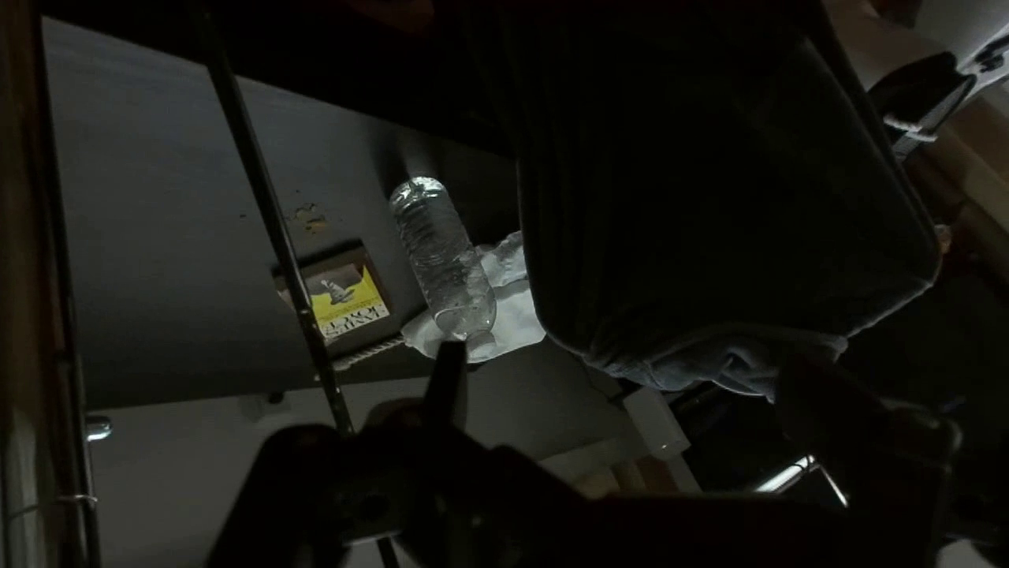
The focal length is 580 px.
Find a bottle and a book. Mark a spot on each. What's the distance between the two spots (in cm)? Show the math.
Bottle: pixel (450, 274), depth: about 54.0 cm
Book: pixel (341, 281), depth: about 65.9 cm
Gap in the image plane: about 13.6 cm
Depth gap = 65.9 - 54.0 = 11.9 cm
Straight-line distance = sqrt(gap in the image plane^2 + depth gap^2) = sqrt(13.6^2 + 11.9^2) = 18.1 cm
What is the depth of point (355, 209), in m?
0.586
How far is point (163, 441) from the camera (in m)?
1.072
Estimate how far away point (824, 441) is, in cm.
13.4
